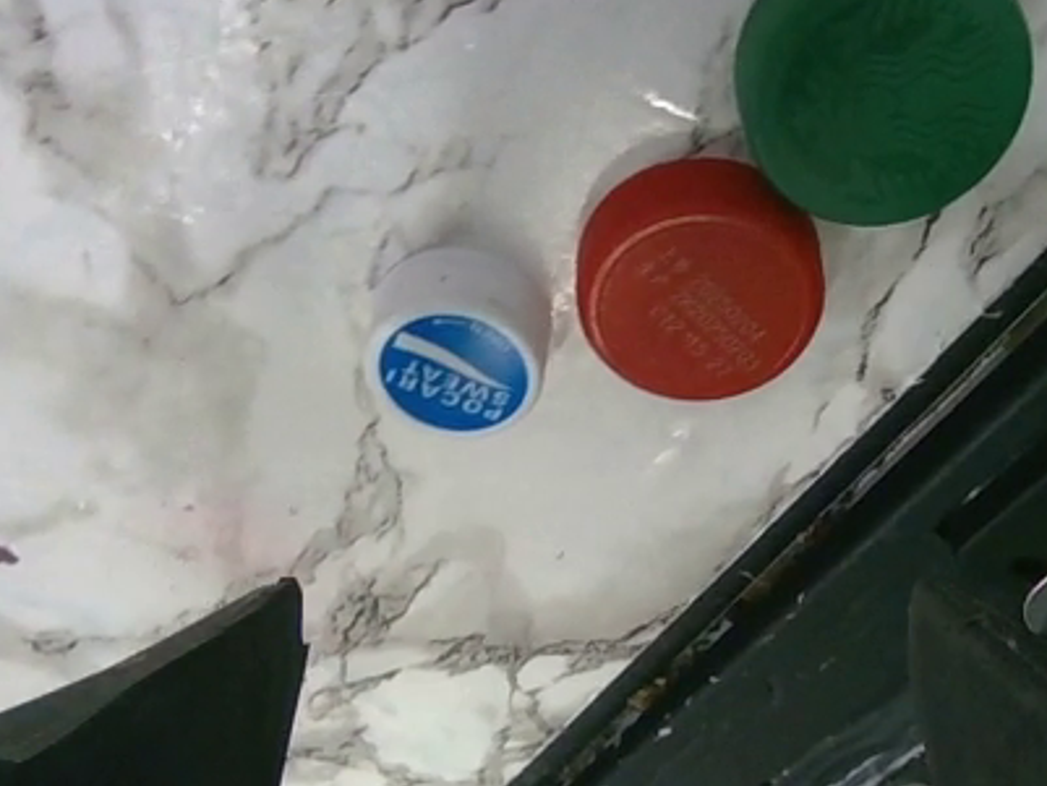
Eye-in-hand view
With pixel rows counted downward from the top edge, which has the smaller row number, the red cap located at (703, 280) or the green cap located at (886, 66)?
the green cap
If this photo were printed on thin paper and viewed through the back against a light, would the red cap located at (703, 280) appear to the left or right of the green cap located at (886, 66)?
right
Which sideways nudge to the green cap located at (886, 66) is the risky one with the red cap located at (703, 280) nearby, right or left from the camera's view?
left
